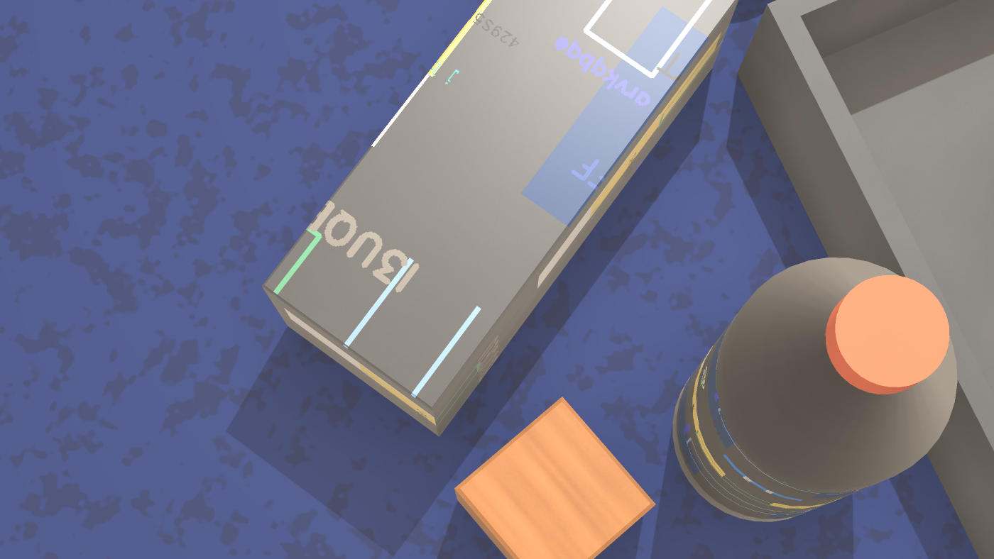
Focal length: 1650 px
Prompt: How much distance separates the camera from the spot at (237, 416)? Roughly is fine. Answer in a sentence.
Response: From where the picture was taken, the spot at (237, 416) is about 64 cm away.

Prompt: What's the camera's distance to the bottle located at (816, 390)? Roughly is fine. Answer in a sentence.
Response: In camera coordinates, the bottle located at (816, 390) has a depth of 46 cm.

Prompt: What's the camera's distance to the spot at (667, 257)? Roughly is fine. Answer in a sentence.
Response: Along the camera's viewing axis, the spot at (667, 257) is 66 cm out.

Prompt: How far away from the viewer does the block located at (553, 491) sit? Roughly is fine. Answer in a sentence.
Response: From the viewpoint of this photo, the block located at (553, 491) is 59 cm away.

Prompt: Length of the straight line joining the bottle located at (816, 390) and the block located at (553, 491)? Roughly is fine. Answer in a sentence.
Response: Between the bottle located at (816, 390) and the block located at (553, 491), the distance is 15 cm.

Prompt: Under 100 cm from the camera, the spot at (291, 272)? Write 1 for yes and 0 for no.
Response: 1

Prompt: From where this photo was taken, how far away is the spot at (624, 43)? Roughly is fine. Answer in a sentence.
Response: The spot at (624, 43) is at a depth of 60 cm.

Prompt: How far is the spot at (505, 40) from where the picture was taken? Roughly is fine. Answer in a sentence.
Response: Relative to the camera, the spot at (505, 40) sits at a depth of 60 cm.

